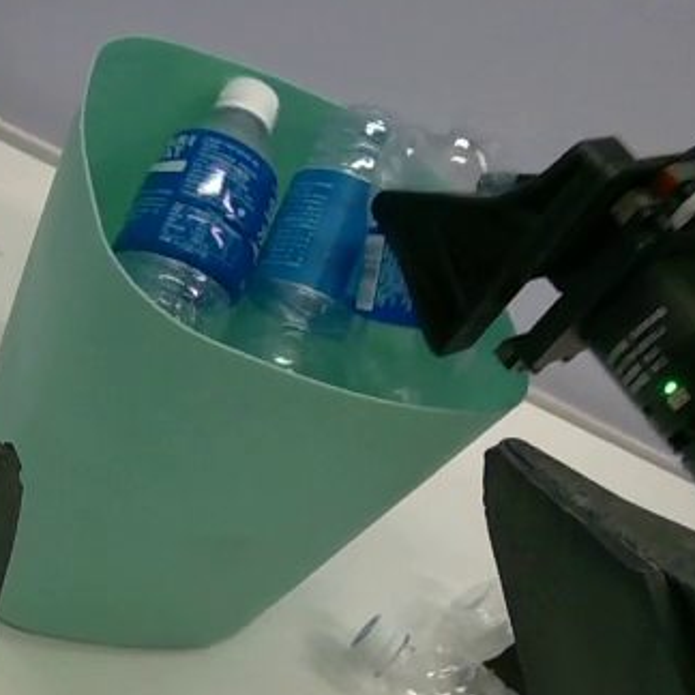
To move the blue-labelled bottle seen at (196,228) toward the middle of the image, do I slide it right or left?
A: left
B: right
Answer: B
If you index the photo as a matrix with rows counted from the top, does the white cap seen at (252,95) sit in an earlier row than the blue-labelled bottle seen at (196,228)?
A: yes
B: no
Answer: A
